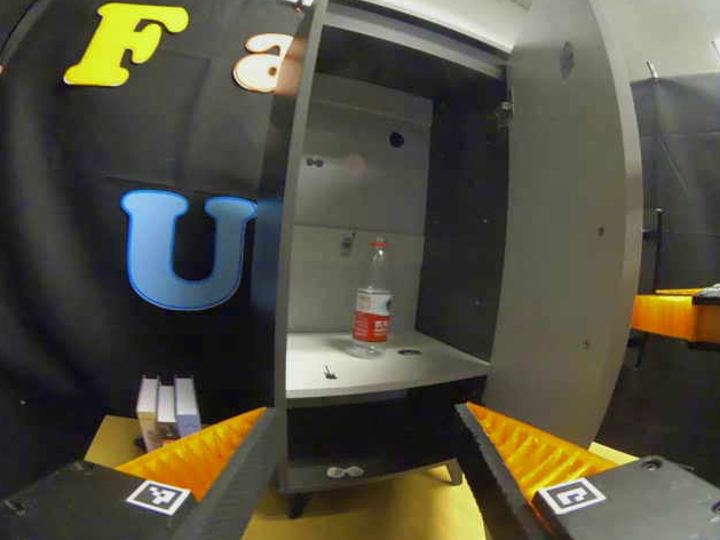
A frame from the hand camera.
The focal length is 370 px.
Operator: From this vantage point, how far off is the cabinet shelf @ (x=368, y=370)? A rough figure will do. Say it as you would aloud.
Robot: fifty-five centimetres
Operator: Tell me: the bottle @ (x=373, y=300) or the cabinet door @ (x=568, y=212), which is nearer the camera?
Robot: the cabinet door
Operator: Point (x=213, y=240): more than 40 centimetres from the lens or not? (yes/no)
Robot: yes
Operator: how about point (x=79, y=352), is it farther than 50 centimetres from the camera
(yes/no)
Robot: yes
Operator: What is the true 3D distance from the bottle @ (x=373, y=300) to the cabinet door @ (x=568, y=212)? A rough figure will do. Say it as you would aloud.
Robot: thirty-four centimetres
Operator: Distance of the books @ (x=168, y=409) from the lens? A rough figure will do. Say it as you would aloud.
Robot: forty-eight centimetres
